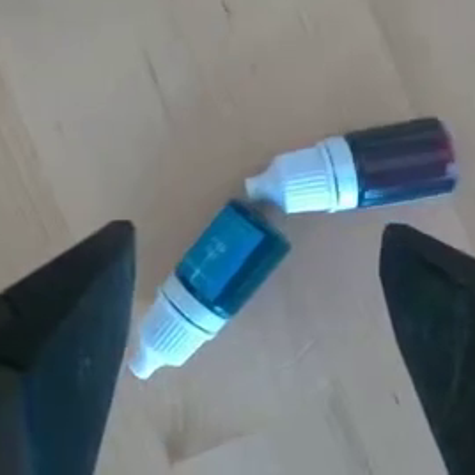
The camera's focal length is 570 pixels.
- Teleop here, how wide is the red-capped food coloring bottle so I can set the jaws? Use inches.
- 0.7 in
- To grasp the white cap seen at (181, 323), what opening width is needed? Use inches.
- 0.6 in
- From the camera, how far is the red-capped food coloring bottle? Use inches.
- 5.0 in
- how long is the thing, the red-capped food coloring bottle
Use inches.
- 1.9 in
